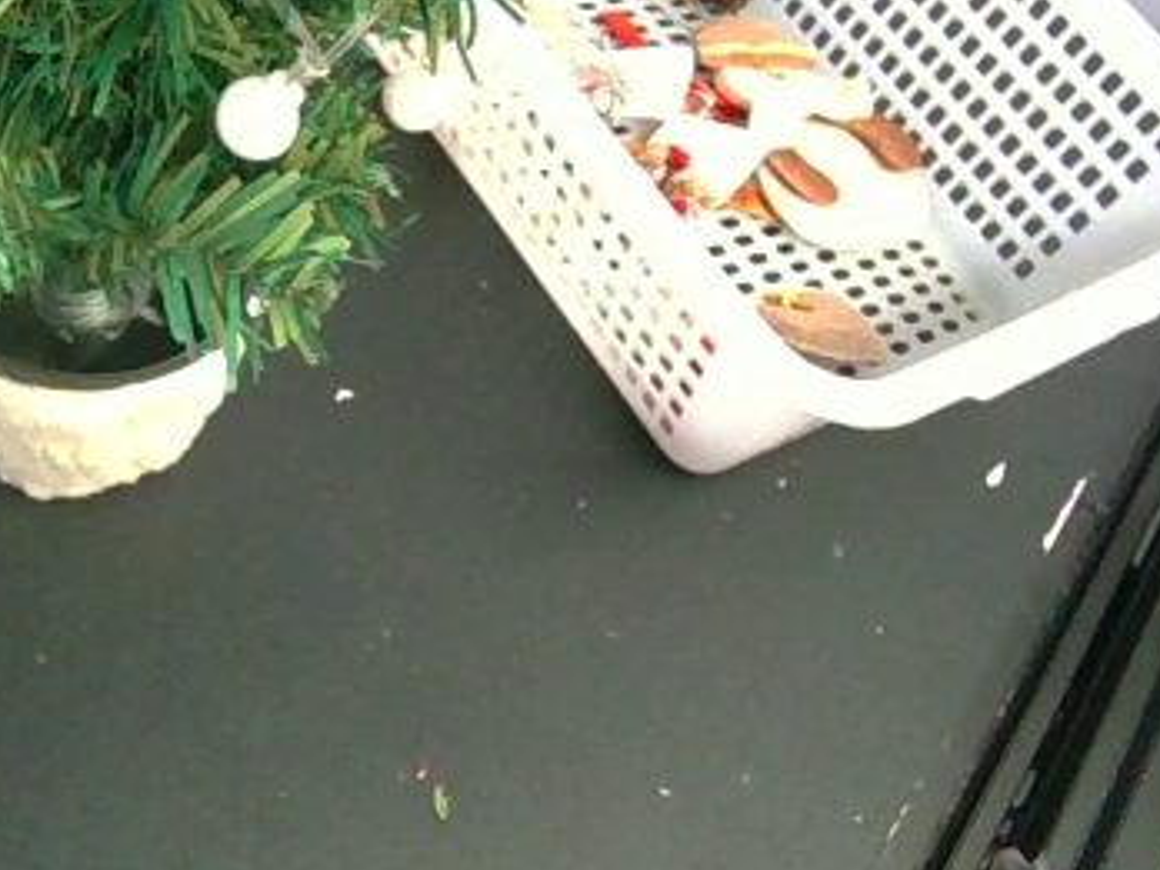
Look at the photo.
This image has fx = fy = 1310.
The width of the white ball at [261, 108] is 0.6 inches.
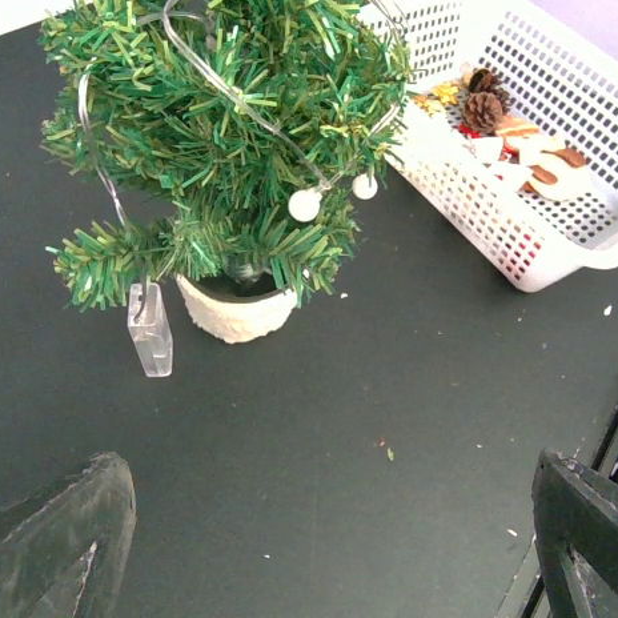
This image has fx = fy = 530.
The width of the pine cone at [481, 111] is 1.6 inches.
